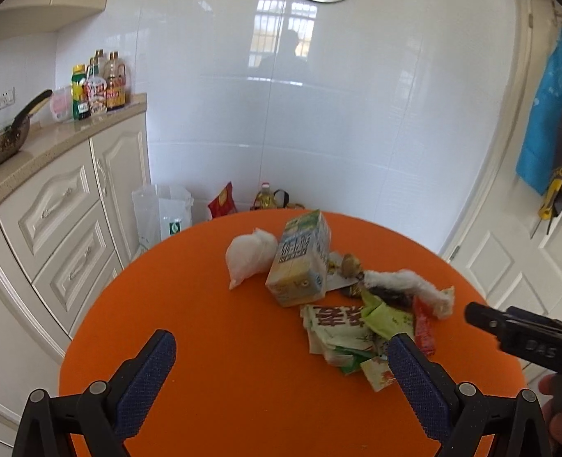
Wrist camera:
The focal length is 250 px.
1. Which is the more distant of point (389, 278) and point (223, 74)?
point (223, 74)
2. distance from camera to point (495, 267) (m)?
0.984
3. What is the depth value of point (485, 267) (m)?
1.056
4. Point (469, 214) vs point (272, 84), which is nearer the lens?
point (272, 84)
